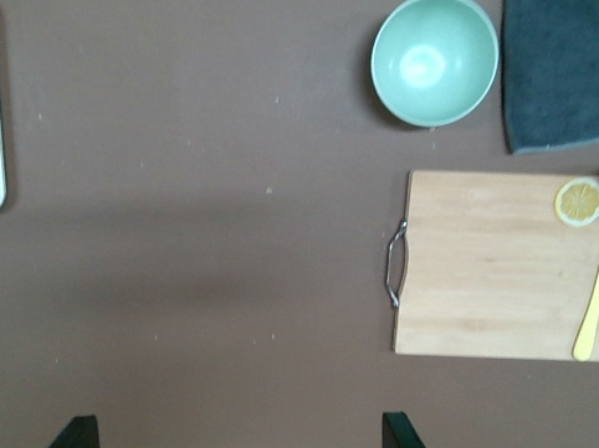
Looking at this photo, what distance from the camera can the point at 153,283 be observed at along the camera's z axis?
61.7 centimetres

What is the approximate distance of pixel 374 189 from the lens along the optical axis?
0.601 meters

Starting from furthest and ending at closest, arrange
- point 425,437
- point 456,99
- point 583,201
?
point 425,437 > point 583,201 > point 456,99

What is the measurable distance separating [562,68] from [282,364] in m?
0.496

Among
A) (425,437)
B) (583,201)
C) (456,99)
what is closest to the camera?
(456,99)

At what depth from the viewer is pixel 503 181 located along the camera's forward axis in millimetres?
593

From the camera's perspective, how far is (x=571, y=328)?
0.629m

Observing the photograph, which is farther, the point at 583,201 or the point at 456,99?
the point at 583,201

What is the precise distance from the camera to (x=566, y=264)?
61.3 cm

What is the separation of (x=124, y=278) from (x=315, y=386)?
29.4 centimetres

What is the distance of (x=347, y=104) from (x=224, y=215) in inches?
7.89

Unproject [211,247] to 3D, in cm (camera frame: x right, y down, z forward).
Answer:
(-11.2, 3.0, 60.9)

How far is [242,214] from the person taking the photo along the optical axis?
0.602 metres

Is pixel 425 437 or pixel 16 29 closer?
pixel 16 29

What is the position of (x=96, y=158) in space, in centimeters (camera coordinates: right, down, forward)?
(-25.2, -8.2, 58.5)

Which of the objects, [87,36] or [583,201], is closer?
[87,36]

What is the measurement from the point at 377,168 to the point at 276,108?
0.464 feet

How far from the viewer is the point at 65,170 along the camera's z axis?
1.927 feet

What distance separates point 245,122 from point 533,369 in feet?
1.634

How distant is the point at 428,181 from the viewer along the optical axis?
0.591m

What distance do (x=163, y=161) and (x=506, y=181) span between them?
0.417 metres

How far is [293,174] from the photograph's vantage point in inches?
23.42

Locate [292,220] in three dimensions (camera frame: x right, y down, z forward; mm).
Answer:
(-9, -4, 605)
